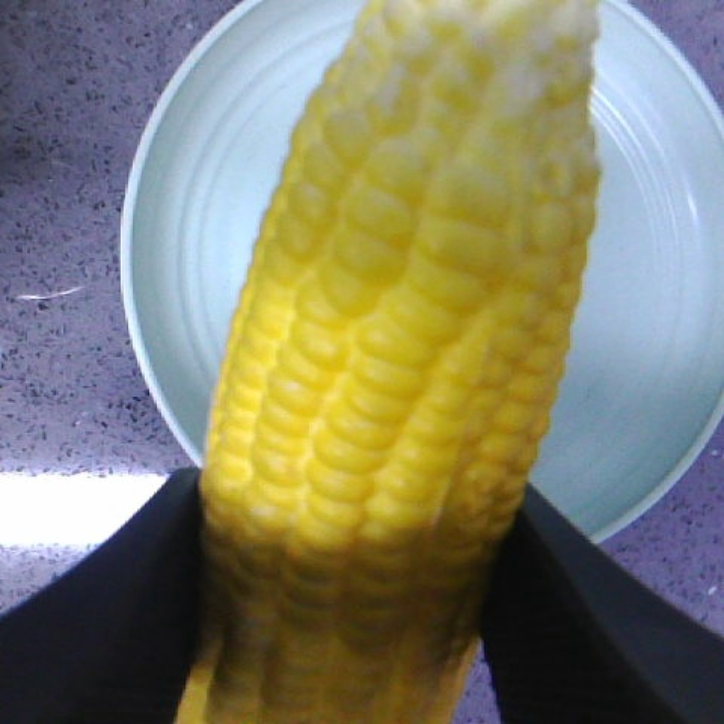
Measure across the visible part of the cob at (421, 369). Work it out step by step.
True size ≈ 4.2 cm
Opposite edges: (231, 325), (553, 401)
Size in the image = √((553 − 231)² + (401 − 325)²) = 331 px
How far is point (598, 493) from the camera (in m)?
0.241
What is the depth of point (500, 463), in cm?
9.2
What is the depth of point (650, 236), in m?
0.249
